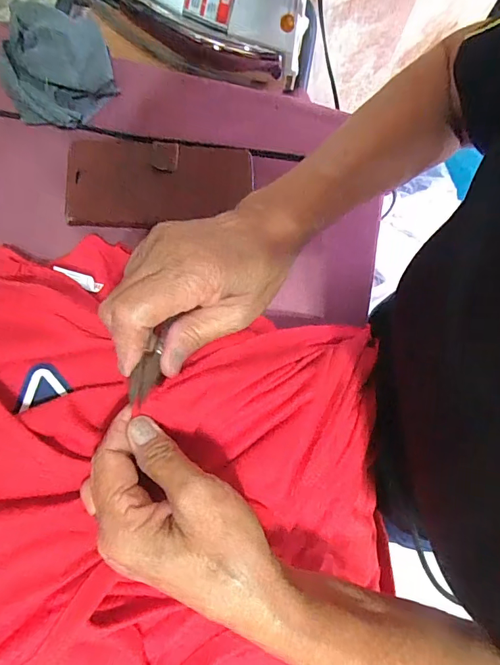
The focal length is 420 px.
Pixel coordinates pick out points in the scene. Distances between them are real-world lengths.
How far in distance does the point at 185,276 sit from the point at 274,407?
11.1 cm

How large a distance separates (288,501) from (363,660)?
87 mm

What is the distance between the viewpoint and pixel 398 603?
263 millimetres

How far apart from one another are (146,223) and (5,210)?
13.6 centimetres

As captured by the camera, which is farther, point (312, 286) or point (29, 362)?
point (312, 286)

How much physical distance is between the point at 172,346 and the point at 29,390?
0.322 ft

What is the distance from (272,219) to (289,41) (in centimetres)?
29.7

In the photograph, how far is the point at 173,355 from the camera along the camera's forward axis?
240 mm

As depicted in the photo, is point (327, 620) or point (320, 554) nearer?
point (327, 620)

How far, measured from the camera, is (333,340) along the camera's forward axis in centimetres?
36.5

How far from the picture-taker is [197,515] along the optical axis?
0.638ft

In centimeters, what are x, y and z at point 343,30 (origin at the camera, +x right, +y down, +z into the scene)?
(13.2, -42.9, 60.7)

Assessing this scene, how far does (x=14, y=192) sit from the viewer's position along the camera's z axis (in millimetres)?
404

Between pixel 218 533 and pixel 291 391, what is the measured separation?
0.383 ft

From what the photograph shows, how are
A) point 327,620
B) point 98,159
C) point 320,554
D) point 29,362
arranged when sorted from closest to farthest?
point 327,620 → point 29,362 → point 320,554 → point 98,159

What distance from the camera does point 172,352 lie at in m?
0.24

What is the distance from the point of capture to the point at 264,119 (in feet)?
1.40

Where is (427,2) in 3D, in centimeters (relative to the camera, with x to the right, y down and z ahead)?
(26.9, -50.0, 64.9)

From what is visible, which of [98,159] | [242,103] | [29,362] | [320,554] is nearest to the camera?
[29,362]

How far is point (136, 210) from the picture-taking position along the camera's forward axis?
0.40m

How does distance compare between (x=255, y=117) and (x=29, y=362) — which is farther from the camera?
(x=255, y=117)

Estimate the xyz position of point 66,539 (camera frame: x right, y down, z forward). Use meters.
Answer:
(-0.103, 0.117, 0.234)

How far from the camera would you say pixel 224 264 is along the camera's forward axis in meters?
0.23
